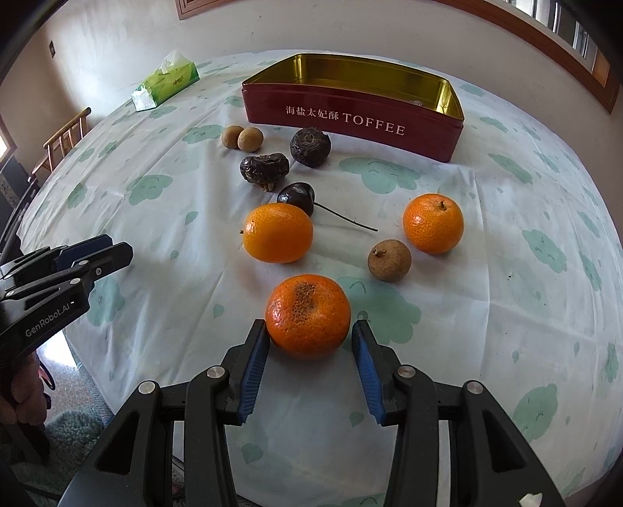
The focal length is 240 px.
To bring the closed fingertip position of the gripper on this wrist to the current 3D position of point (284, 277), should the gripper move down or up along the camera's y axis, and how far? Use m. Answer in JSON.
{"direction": "up", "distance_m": 0.029}

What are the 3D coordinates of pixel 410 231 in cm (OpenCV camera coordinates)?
(6.3, -2.1, 14.0)

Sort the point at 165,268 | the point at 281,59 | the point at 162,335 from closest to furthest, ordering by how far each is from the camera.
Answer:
the point at 162,335
the point at 165,268
the point at 281,59

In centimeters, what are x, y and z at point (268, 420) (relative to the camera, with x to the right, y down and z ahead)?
(-2.2, 8.2, 10.6)

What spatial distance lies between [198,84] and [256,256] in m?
0.492

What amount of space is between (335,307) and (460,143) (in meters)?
0.259

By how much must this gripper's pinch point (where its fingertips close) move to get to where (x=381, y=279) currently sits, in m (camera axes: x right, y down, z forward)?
(0.039, -0.028, 0.003)

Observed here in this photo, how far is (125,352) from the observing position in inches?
4.76

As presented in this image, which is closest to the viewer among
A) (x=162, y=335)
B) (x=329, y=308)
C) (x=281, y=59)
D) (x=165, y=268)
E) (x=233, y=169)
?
(x=329, y=308)

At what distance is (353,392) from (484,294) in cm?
10.9

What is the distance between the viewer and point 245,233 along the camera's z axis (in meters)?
0.132

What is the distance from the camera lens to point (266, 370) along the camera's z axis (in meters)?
0.119

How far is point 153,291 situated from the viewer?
142 millimetres

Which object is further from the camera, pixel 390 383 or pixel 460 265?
pixel 460 265

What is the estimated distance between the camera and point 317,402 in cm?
11.1

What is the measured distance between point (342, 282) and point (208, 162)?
0.175m

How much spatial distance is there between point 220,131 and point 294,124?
0.291 feet

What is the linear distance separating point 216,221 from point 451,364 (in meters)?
0.186

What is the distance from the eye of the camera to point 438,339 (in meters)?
0.122

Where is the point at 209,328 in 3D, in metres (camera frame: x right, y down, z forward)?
(-0.059, 0.038, 0.129)

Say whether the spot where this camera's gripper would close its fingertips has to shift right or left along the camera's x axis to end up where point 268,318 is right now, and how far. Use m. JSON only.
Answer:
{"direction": "left", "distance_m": 0.021}

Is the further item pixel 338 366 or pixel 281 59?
pixel 281 59

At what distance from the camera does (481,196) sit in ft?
0.574

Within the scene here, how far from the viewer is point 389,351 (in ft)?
0.298

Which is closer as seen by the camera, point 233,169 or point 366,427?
point 366,427

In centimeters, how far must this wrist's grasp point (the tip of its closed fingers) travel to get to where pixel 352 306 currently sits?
2.7

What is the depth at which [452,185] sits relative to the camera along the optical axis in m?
0.180
